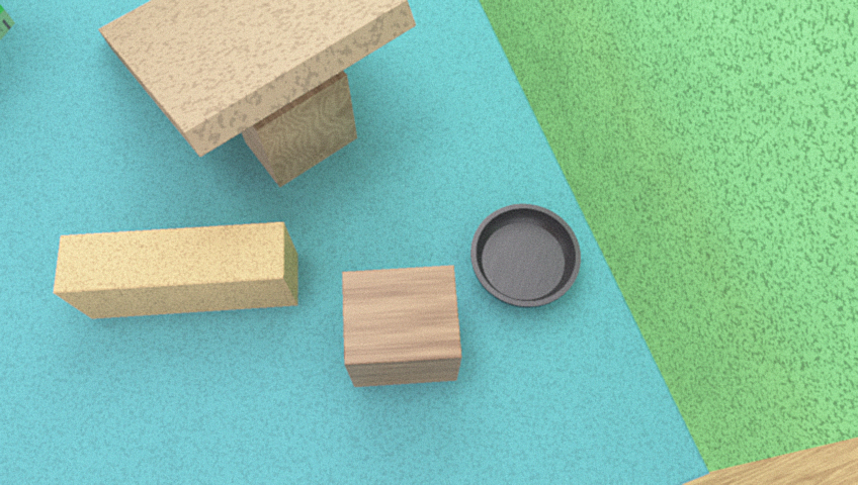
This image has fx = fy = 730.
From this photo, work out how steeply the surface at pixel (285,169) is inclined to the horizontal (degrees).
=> 90 degrees
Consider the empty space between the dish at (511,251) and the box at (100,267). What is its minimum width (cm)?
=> 11.7 cm
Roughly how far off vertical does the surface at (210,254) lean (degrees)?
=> 90 degrees
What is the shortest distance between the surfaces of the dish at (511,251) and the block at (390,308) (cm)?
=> 2.0 cm
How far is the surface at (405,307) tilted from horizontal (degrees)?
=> 0 degrees
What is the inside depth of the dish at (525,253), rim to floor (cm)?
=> 1.3 cm
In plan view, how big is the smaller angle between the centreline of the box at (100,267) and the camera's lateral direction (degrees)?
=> 4 degrees
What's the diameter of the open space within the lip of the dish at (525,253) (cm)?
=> 6.6 cm
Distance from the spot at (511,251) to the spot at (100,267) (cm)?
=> 26.1 cm
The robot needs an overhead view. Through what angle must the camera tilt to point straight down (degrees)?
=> 22 degrees
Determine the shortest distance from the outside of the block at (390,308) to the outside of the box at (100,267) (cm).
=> 3.6 cm
